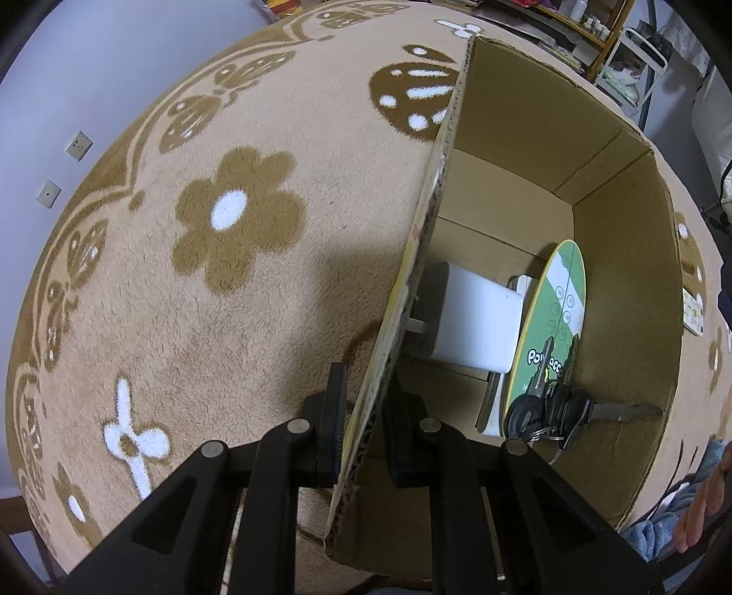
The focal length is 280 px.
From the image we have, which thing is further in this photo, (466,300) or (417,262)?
(466,300)

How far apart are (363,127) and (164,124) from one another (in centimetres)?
24.9

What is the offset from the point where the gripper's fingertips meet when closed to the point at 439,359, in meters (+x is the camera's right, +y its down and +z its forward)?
(0.038, -0.005, 0.003)

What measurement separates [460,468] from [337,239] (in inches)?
5.95

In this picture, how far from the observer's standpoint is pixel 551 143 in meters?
0.14

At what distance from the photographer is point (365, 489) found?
148mm

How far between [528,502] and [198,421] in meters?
0.19

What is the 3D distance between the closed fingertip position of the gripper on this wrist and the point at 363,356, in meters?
0.04

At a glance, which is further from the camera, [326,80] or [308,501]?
[326,80]

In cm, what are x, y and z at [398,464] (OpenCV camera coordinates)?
(1.0, 4.5, 6.8)

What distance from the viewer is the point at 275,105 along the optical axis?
0.21 meters

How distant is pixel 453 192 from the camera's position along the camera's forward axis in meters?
0.19

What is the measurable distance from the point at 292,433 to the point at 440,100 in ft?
0.89

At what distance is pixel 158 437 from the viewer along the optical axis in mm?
152

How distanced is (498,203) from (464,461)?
184 mm

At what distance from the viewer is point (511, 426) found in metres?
0.14

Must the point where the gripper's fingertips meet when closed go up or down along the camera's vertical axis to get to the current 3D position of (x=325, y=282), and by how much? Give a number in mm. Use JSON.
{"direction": "up", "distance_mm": 45}

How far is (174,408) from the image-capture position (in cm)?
15.7

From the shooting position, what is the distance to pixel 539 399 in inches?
5.46

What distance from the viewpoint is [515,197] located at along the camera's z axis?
7.37 inches

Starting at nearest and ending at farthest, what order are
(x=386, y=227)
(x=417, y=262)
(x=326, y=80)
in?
(x=417, y=262) < (x=386, y=227) < (x=326, y=80)

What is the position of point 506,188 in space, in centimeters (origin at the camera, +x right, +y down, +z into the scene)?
(11.3, -8.7, 18.8)

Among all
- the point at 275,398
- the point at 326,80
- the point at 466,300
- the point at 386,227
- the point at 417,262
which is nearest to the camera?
the point at 417,262

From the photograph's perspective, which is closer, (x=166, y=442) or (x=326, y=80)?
(x=166, y=442)

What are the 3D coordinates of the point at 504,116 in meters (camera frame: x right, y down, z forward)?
(0.095, -0.122, 0.142)

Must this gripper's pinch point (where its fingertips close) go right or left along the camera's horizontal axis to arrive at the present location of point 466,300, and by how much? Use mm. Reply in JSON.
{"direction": "right", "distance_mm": 53}

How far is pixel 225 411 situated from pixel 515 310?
0.626 feet
